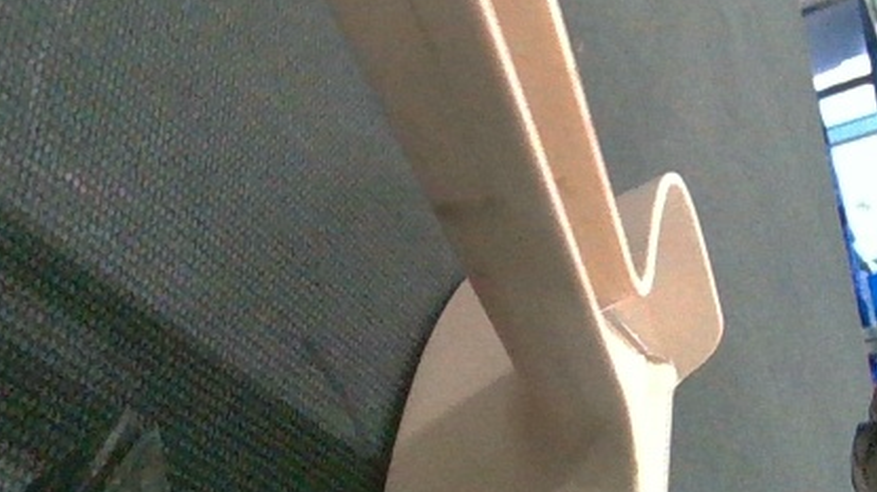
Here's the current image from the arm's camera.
What's the planar correction from the current tool axis to the handle located at (455,47)? Report lengths in m. Just the number. Use signs: + is right and down.
(-0.006, -0.042)
how far till the fingertips are even with the handle located at (455,47)
Report lengths in m. Just the number.
0.007
